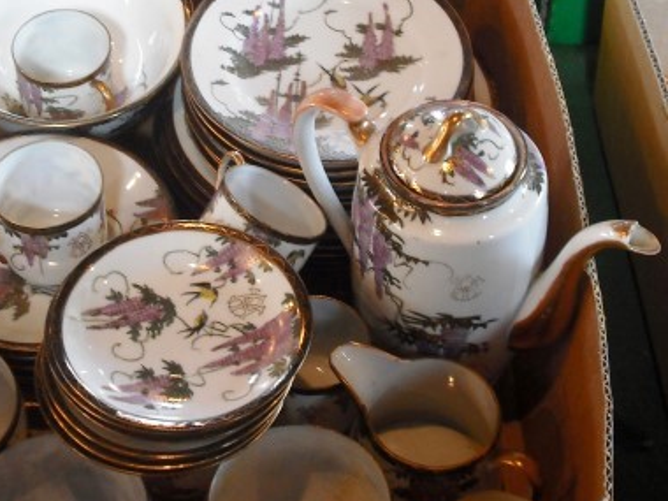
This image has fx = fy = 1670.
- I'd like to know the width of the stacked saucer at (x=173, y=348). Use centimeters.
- roughly 14.6 cm
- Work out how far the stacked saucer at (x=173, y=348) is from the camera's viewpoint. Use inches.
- It's 33.9 in away.
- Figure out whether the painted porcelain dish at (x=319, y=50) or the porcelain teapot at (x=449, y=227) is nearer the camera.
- Looks like the porcelain teapot.
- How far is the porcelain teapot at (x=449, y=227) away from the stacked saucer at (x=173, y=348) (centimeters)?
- I get 15.5 cm.
